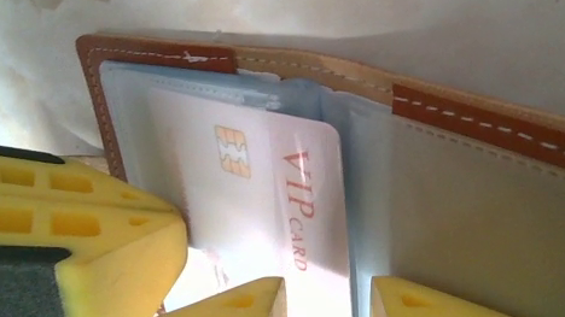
Alignment to the card holder seen at (x=560, y=223), two components please: lateral and vertical. Tell me briefly.
Move 35mm to the right and 26mm up to align with the card holder seen at (x=560, y=223).
The card holder seen at (x=560, y=223) is how far from the camera? Tell me briefly.
The depth is 73mm.
